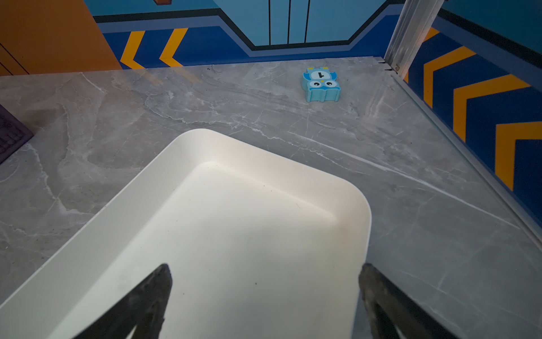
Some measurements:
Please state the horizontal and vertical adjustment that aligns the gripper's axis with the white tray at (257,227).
0.009 m to the left; 0.039 m down.
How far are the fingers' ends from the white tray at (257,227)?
0.082 m.
